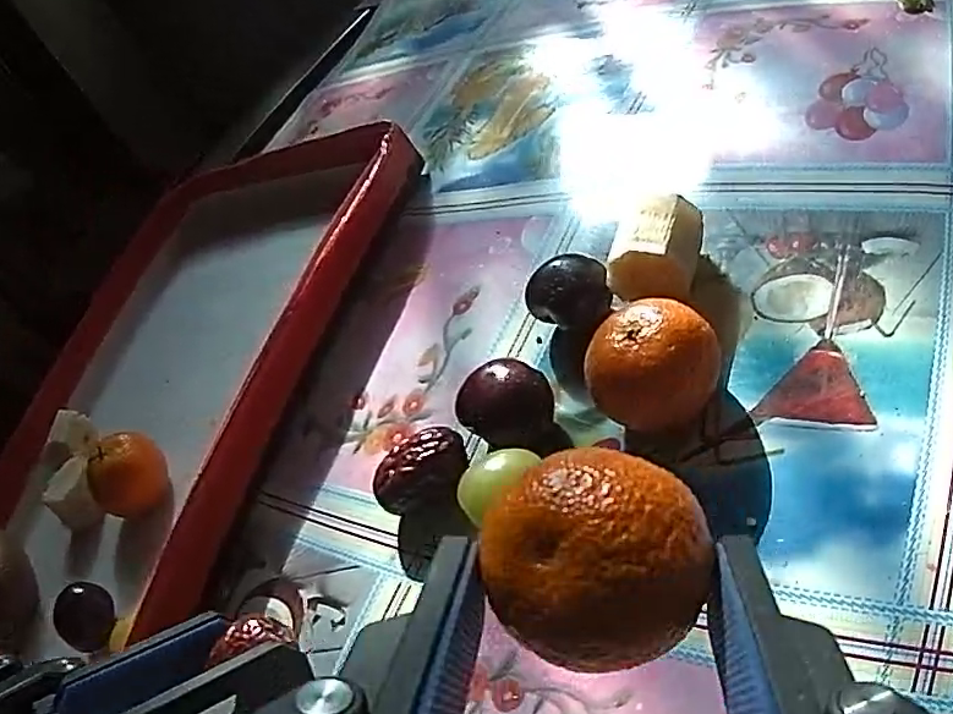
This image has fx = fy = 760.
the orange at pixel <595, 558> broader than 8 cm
Nope
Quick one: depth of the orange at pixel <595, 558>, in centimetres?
Around 10.9 cm
